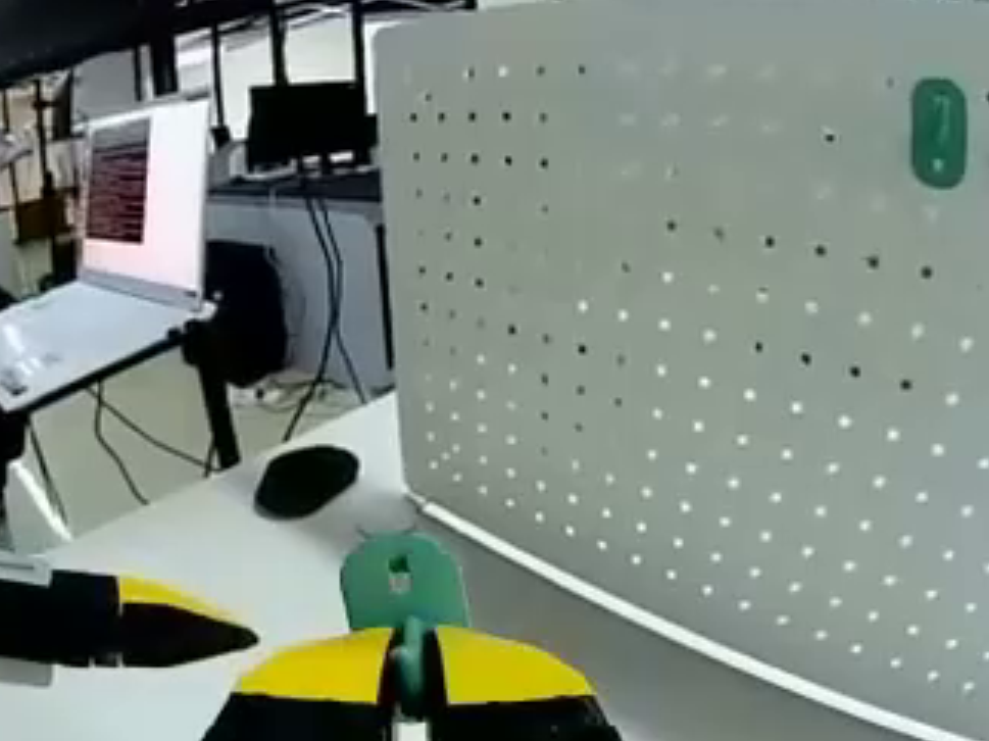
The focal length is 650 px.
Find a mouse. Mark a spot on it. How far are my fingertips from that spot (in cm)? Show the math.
Where the fingertips would meet: pixel (456, 590), depth ~ 12.8 cm
Mouse: pixel (298, 479), depth ~ 55.3 cm
Ahead = object depth - fingertip depth = 55.3 - 12.8 = 42.5 cm
Right of the fingertips ~ -10.2 cm
Down from the fingertips ~ 7.9 cm
Straight-line distance = sqrt(ahead**2 + right**2 + down**2) = sqrt(42.5**2 + (-10.2)**2 + 7.9**2) = 44.4 cm
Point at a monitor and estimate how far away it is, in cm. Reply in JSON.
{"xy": [142, 154], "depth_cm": 74.2}
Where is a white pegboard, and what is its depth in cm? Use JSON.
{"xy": [782, 399], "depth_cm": 27.4}
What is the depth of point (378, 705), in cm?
7.7
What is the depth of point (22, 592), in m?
0.163
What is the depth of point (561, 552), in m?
0.415
